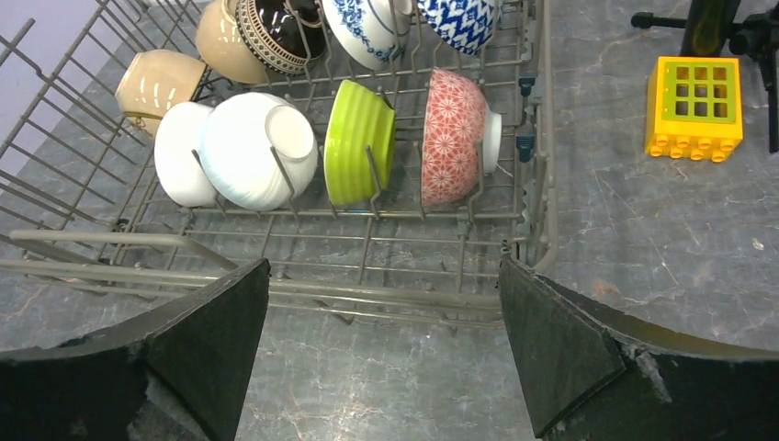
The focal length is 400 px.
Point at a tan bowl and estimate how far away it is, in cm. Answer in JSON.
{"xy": [163, 75], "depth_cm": 43.7}
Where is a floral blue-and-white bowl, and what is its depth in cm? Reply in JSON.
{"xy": [368, 25], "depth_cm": 40.7}
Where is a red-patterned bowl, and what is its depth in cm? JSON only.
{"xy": [456, 98], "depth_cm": 28.6}
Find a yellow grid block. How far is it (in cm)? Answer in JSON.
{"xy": [694, 94], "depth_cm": 36.2}
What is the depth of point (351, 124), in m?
0.317
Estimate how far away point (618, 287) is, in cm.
32.9
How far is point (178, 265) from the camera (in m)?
0.458
